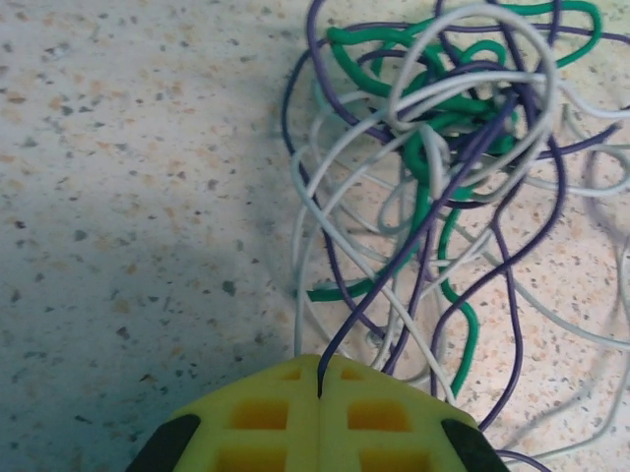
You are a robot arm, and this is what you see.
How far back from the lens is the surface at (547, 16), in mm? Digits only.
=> 158
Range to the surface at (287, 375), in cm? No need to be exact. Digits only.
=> 8
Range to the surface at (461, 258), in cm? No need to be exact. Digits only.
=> 12
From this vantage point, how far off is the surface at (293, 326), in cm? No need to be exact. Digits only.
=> 11
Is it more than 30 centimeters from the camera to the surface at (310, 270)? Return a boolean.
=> false
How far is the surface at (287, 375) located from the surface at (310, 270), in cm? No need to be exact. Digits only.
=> 4
